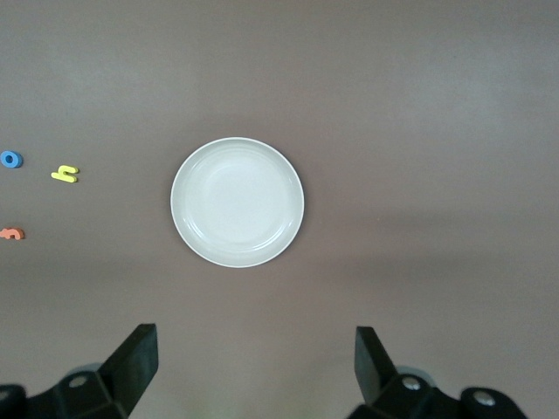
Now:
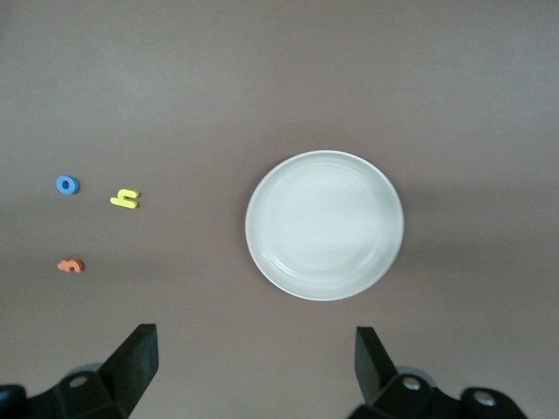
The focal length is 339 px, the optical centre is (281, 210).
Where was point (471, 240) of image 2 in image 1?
[363, 219]
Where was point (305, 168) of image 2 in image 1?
[223, 152]
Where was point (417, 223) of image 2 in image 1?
[319, 204]
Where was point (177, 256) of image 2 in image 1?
[112, 227]
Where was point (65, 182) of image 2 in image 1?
[8, 157]
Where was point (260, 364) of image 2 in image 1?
[185, 327]
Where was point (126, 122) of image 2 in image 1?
[68, 106]
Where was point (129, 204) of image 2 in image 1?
[69, 179]
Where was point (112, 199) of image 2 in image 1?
[53, 174]
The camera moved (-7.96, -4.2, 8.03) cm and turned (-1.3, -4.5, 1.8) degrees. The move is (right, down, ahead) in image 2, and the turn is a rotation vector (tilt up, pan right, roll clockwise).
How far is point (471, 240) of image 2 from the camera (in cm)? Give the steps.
In image 1: (363, 219)
Lens distortion: small
Without the rotation = (363, 219) rotated by (1.3, 4.5, -1.8) degrees = (392, 208)
Disparity in x = 392 - 471 = -79 px
Pixels from centre = 392 - 281 = 111 px
Depth = (focal length * move right - pixels from centre * move ahead) / disparity = (339 * (-7.96) - 111 * 8.03) / (-79) = (-2698.44 - 891.33) / (-79) = -3589.77 / (-79) = 45.4 cm
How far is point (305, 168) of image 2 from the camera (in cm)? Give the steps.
In image 1: (223, 152)
Lens distortion: small
Without the rotation = (223, 152) rotated by (1.3, 4.5, -1.8) degrees = (248, 146)
Disparity in x = 248 - 305 = -57 px
Pixels from centre = 248 - 281 = -33 px
Depth = (focal length * move right - pixels from centre * move ahead) / disparity = (339 * (-7.96) - (-33) * 8.03) / (-57) = (-2698.44 - (-264.99)) / (-57) = -2433.45 / (-57) = 42.7 cm
